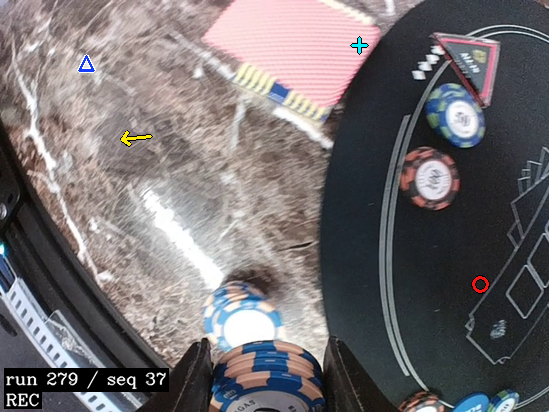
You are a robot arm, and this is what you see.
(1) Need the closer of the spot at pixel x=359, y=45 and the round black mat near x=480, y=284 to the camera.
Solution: The spot at pixel x=359, y=45
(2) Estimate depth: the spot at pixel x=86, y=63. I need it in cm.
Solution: 20.0 cm
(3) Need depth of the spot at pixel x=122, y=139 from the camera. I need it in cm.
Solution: 20.0 cm
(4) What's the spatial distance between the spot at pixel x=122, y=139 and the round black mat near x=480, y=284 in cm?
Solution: 30.2 cm
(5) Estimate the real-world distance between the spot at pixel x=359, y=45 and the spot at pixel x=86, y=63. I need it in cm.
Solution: 21.8 cm
